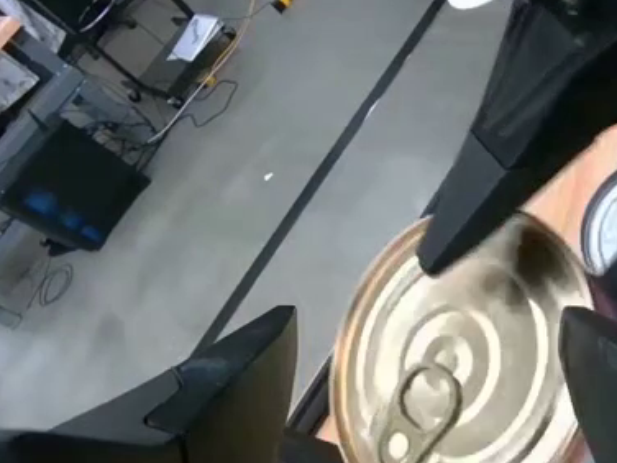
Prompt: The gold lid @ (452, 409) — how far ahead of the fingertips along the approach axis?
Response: Something like 1.0 in.

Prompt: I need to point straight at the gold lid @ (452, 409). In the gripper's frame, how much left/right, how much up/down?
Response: Move the gripper 0.4 in right and 1.5 in down.

